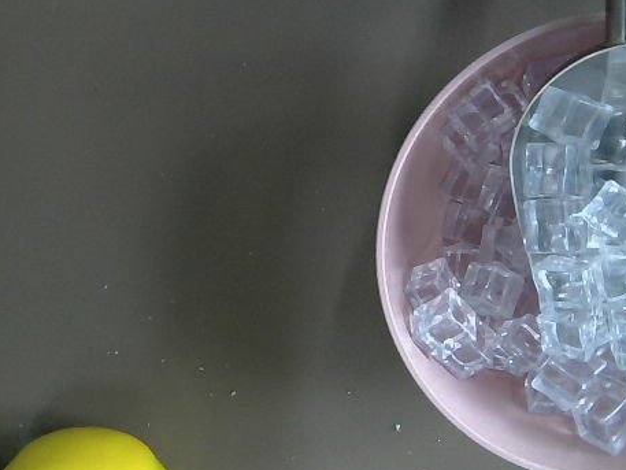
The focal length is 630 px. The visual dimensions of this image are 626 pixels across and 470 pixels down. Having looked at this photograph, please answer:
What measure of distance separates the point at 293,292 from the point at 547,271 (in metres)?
0.150

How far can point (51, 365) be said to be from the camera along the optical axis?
1.266ft

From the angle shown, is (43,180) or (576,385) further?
(43,180)

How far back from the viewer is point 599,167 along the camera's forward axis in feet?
0.904

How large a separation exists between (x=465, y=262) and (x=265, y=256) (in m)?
0.116

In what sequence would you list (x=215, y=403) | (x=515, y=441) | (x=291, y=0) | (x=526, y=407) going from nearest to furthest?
(x=515, y=441), (x=526, y=407), (x=291, y=0), (x=215, y=403)

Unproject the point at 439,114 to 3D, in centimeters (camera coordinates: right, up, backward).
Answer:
(5.5, 5.3, -27.6)

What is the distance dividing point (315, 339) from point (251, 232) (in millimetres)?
74

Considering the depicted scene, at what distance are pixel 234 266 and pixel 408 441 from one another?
0.146 metres

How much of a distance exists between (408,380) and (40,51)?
0.288m

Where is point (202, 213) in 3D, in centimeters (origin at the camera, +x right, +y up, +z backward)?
(-6.5, 1.3, -37.2)

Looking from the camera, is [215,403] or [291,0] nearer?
[291,0]

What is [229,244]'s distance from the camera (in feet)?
1.225

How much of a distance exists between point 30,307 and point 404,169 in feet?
0.806

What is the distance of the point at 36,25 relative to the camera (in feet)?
1.203

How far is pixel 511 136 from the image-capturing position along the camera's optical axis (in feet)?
0.982

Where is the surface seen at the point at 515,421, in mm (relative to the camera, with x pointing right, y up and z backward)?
(98, -90, -308)

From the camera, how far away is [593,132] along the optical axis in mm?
271

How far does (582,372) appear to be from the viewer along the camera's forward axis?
28.7 cm

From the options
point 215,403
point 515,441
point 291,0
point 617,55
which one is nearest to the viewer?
point 617,55

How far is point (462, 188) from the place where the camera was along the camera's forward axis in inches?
13.19

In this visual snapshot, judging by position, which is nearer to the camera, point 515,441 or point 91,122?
point 515,441

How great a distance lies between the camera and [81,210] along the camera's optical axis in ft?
1.234
